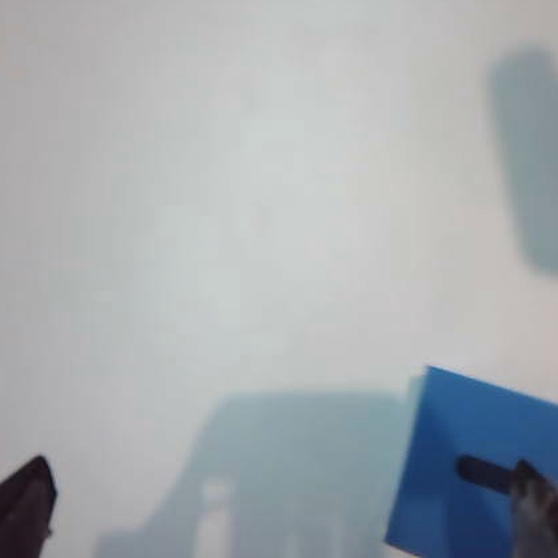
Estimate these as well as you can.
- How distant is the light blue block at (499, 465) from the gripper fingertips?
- 9.0 cm
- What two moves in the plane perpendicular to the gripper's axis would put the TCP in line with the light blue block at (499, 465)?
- 5.3 cm to the right, 5.4 cm down
